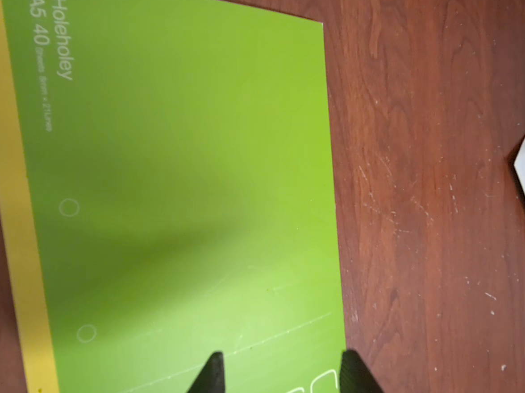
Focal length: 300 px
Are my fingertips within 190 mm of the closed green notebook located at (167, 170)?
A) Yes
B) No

A) Yes

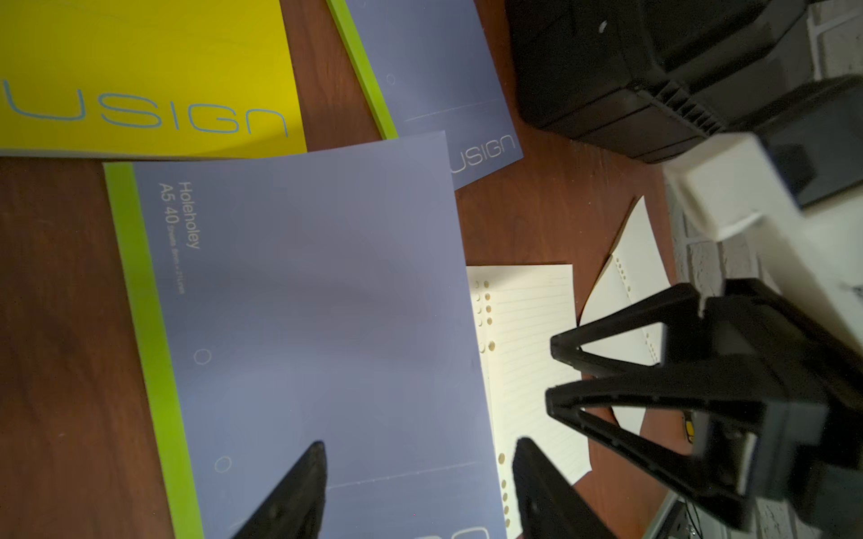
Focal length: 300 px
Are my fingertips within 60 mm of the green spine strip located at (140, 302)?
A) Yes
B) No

B) No

